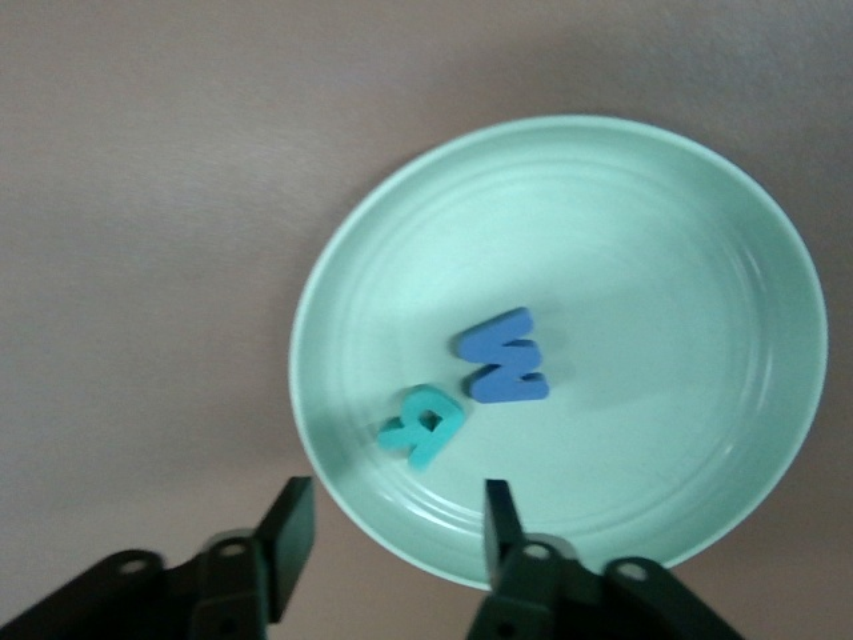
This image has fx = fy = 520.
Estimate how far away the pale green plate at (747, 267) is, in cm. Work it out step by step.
True size ≈ 19.7 cm
Opposite edges: (289, 379), (825, 316)
Size in pixels = √((825 − 289)² + (379 − 316)²) = 540 px
Distance from the camera = focal length × true size / size in pixels = 520 × 19.7 / 540 = 19.0 cm
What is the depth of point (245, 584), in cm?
10.5
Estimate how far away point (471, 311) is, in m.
0.209
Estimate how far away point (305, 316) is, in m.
0.193
